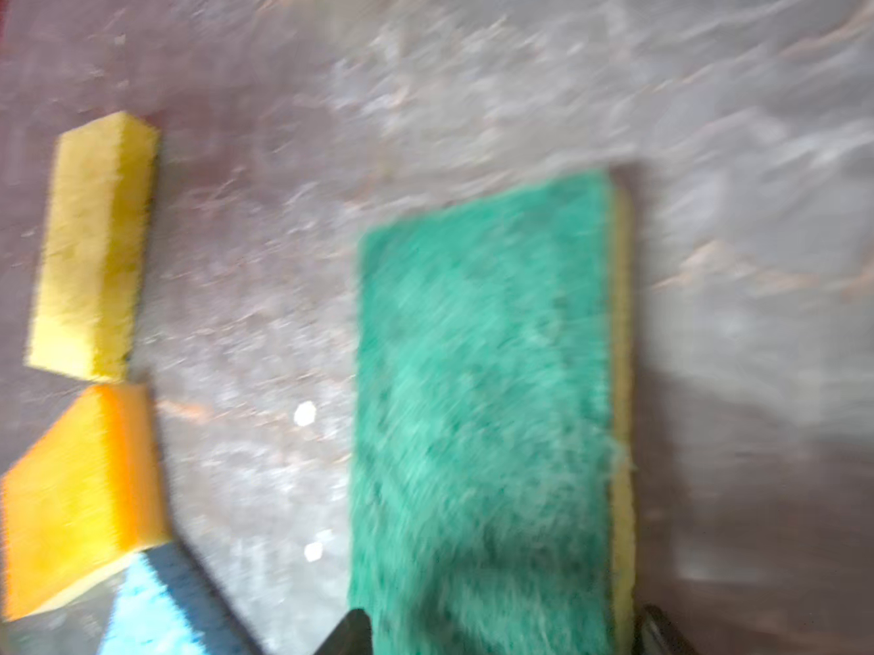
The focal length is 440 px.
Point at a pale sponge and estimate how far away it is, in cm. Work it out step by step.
Pixel: (106, 152)
Edge pixels: (74, 376), (113, 114)
Apparent size = √((113 − 74)² + (376 − 114)²) = 265 px
Physical size ≈ 12.0 cm
Depth = focal length × physical size / apparent size = 440 × 12.0 / 265 = 19.9 cm
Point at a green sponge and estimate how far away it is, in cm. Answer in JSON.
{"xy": [492, 563], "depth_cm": 9.8}
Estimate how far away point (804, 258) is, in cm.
8.9
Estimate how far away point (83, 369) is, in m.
0.208
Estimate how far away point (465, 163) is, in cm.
13.1
